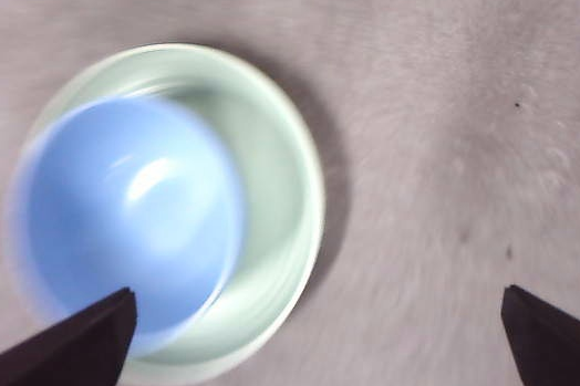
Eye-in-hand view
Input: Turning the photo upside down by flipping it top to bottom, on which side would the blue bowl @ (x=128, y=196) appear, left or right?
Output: Left.
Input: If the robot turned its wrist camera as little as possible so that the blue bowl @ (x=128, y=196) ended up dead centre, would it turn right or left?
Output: Left.
